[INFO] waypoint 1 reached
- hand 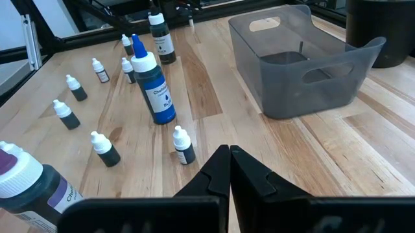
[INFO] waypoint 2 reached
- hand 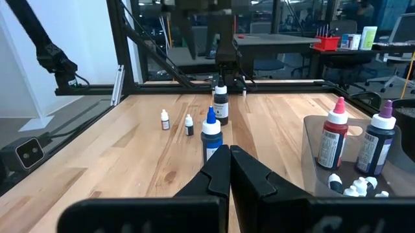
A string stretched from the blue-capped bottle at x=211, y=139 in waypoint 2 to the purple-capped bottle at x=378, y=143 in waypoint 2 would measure 24.8 cm.
